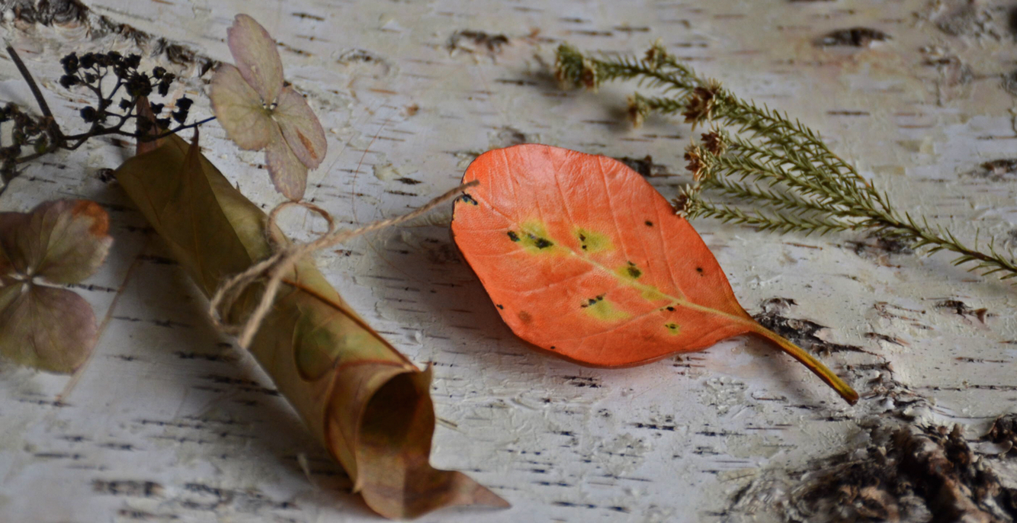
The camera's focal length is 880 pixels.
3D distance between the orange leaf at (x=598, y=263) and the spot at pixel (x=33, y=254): 10 centimeters
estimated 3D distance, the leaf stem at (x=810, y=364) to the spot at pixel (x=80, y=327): 13 centimeters
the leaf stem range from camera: 17 centimeters
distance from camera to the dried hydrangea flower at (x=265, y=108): 16 centimeters
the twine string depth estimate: 15 centimeters
